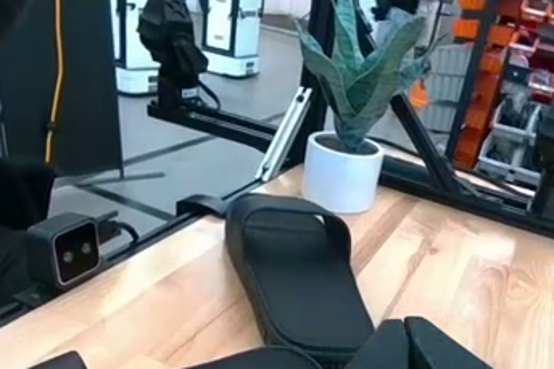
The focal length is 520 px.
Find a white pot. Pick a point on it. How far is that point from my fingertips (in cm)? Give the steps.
Where the fingertips would meet: at (402, 338), depth: about 10.9 cm
White pot: at (340, 174), depth: about 60.9 cm
Forward = object depth - fingertip depth = 60.9 - 10.9 = 50.0 cm
Right of the fingertips: about -2.4 cm
Down from the fingertips: about -10.5 cm
Straight-line distance = sqrt(forward^2 + right^2 + down^2) = sqrt(50.0^2 + (-2.4)^2 + (-10.5)^2) = 51.1 cm
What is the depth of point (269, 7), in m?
3.641
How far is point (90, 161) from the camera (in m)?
2.293
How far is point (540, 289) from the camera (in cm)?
55.0
